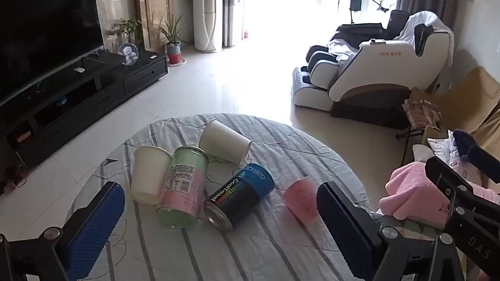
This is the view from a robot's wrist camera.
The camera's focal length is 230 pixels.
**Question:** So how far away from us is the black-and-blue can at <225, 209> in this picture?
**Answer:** roughly 31.8 centimeters

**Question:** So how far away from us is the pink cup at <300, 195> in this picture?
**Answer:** roughly 33.8 centimeters

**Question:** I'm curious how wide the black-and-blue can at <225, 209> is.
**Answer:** roughly 5.8 centimeters

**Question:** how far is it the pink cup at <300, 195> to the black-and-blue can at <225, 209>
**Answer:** roughly 12.3 centimeters

